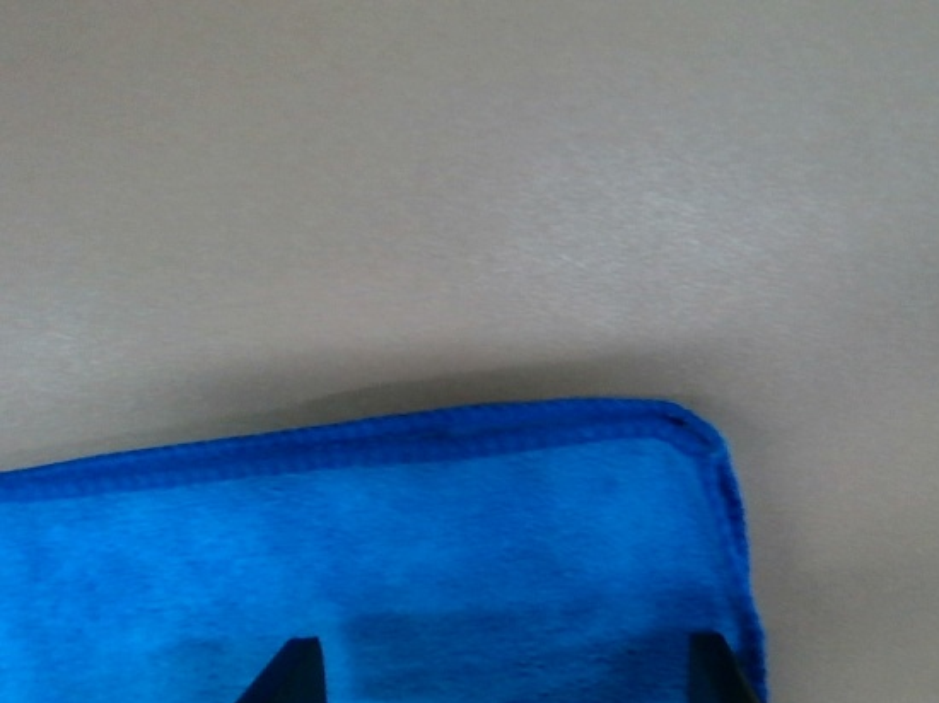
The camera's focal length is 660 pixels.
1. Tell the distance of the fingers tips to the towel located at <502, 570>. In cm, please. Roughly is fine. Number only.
2
